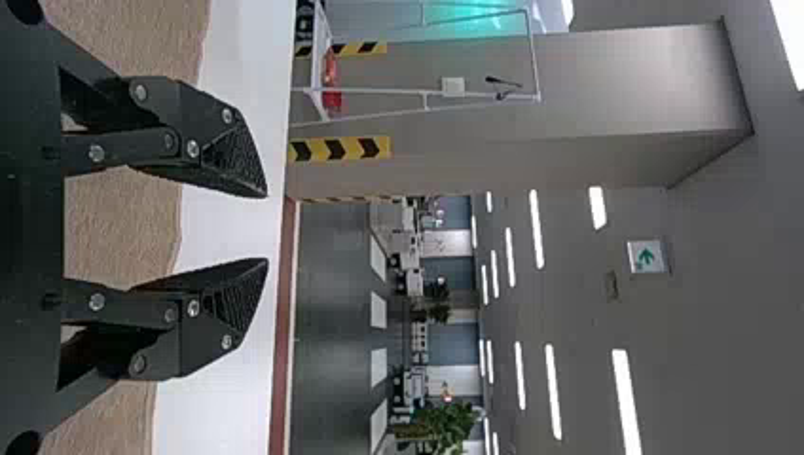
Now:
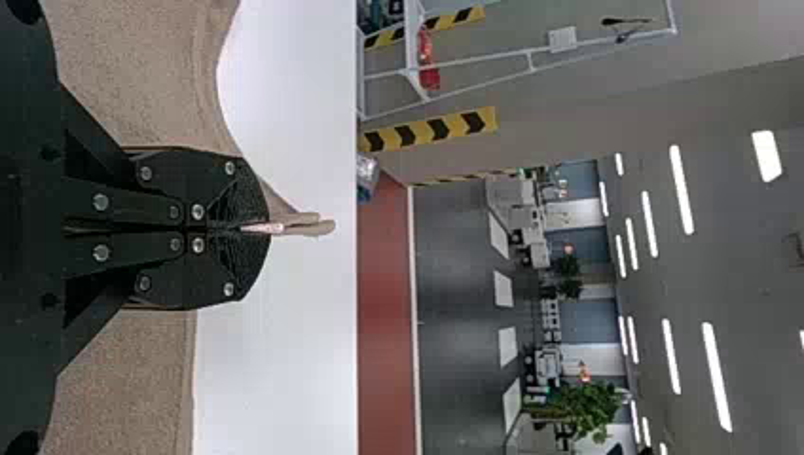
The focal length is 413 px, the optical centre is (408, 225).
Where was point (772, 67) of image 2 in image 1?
[603, 139]
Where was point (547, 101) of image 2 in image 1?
[436, 139]
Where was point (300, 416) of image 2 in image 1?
[226, 397]
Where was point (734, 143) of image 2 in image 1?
[576, 194]
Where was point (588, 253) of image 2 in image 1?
[457, 280]
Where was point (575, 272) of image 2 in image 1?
[445, 297]
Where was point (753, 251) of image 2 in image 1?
[585, 285]
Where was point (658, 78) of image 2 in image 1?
[526, 134]
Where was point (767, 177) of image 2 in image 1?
[596, 224]
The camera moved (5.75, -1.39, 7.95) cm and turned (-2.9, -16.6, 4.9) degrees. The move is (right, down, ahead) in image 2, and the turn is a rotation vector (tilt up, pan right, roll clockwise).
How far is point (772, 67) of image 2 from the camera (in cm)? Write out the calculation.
Same point in image 1: (603, 139)
Lens distortion: small
Without the rotation = (603, 139) rotated by (2.9, 16.6, -4.9) degrees = (771, 70)
Shift in y = 70 − 67 = 3 px, too small to triangulate
Estimated depth ≈ 171.6 cm
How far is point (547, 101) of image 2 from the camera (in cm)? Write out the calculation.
Same point in image 1: (436, 139)
Lens distortion: small
Without the rotation = (436, 139) rotated by (2.9, 16.6, -4.9) degrees = (554, 103)
Shift in x = 554 − 547 = 7 px, too small to triangulate
Estimated depth ≈ 200.5 cm
